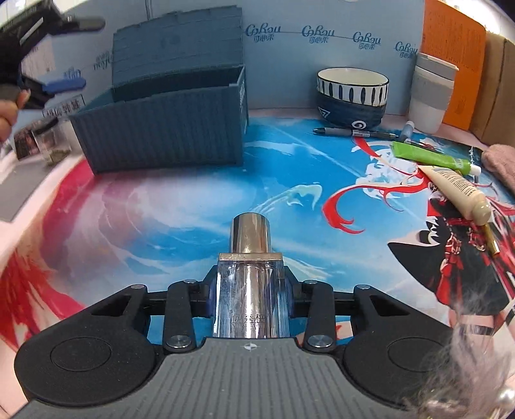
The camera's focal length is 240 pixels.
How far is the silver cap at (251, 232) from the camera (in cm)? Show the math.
Physical size ≈ 2.1 cm
Endpoints: (231, 233), (269, 232)
Size in the image = sqrt((269 - 231)^2 + (233 - 232)^2) = 38 px
Depth = focal length * physical size / size in the image = 240 * 2.1 / 38 = 13.3 cm
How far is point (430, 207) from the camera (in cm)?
20.3
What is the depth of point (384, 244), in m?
0.177
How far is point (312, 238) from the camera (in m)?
0.188
